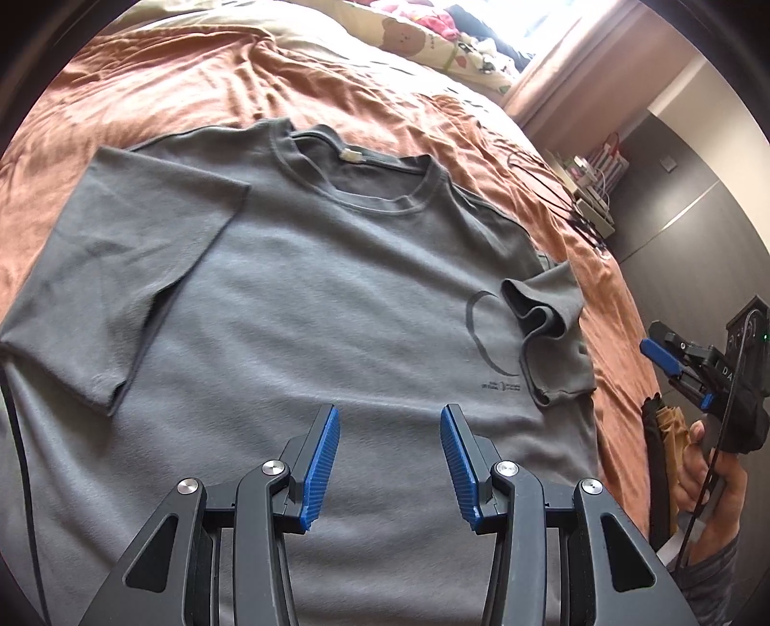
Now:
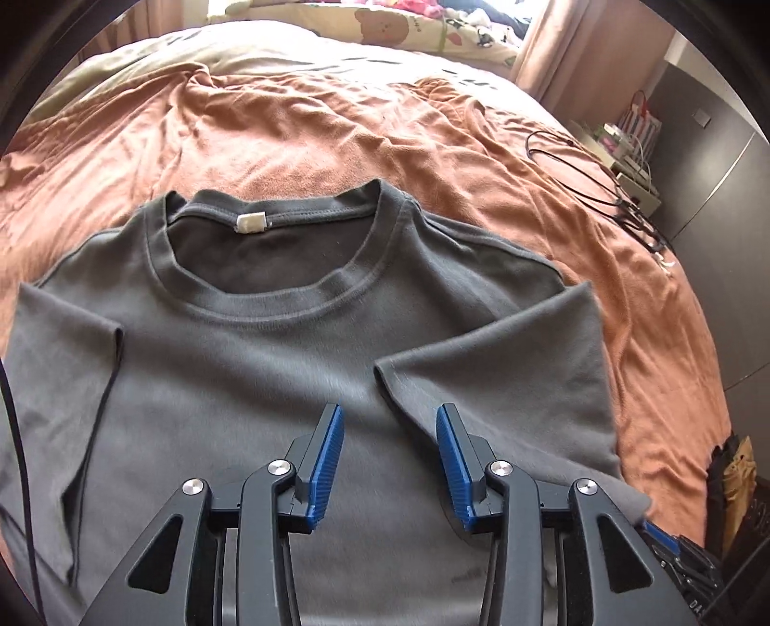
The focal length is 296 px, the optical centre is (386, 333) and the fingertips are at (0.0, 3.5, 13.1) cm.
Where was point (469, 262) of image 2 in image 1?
[473, 213]
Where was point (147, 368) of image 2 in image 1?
[268, 217]
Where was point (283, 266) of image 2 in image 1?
[371, 185]
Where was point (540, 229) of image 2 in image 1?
[514, 209]
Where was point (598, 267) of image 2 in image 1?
[551, 241]
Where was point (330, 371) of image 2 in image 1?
[404, 243]
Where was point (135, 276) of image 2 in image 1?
[260, 160]
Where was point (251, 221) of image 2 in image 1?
[351, 155]
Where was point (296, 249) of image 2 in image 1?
[379, 179]
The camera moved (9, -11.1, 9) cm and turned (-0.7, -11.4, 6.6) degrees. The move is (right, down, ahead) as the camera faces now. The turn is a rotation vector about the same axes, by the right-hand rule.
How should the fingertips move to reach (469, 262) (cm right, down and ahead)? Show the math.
Match in image 1: (473, 213)
Lens distortion: too large to triangulate
Estimated depth ≈ 20.9 cm
Right of the camera ≈ 6.2 cm
Down from the camera ≈ -5.3 cm
From the fingertips = (right, down, depth) - fingertips = (6.2, -5.3, 20.9) - (0.0, 3.5, 13.1) = (6.2, -8.8, 7.8) cm
Between the fingers? no
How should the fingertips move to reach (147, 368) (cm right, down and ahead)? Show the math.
Match in image 1: (268, 217)
Lens distortion: too large to triangulate
Estimated depth ≈ 13.7 cm
Right of the camera ≈ -14.8 cm
Down from the camera ≈ 2.2 cm
From the fingertips = (right, down, depth) - fingertips = (-14.8, 2.2, 13.7) - (0.0, 3.5, 13.1) = (-14.8, -1.3, 0.6) cm
Between the fingers? no
